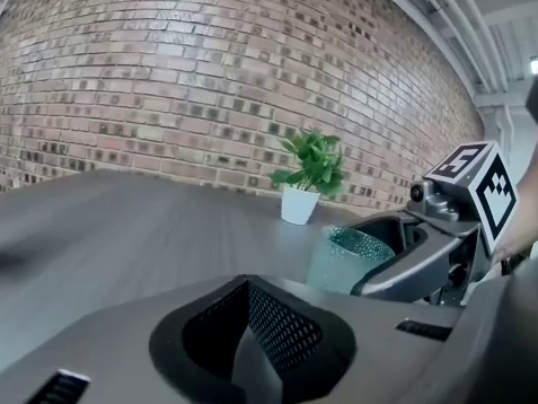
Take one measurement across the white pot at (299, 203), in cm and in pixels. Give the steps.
Actual span ≈ 8.8 cm
Edge pixels: (282, 202), (313, 210)
Span in pixels = sqrt((313 - 282)^2 + (210 - 202)^2) = 32 px
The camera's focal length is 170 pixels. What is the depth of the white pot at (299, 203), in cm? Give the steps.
Depth = focal length * actual span / span in pixels = 170 * 8.8 / 32 = 46.8 cm
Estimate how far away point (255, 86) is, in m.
0.637
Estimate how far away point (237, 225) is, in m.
0.372
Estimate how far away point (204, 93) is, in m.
0.611
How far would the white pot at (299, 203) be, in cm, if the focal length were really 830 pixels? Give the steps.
Depth = focal length * actual span / span in pixels = 830 * 8.8 / 32 = 228.3 cm
